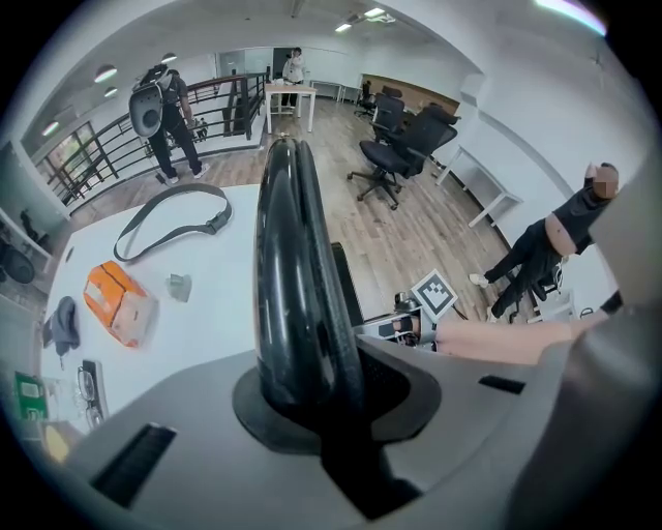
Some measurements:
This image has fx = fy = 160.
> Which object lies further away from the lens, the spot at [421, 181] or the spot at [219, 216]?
spot at [421, 181]
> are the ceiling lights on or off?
The ceiling lights are on.
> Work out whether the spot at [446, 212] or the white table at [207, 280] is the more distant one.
spot at [446, 212]
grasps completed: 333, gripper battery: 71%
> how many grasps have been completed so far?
333 grasps have been completed so far.
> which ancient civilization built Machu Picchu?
The Inca
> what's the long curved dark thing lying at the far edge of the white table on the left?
A dark strap or belt
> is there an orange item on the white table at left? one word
Yes
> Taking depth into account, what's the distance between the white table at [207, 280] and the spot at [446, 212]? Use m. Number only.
2.47
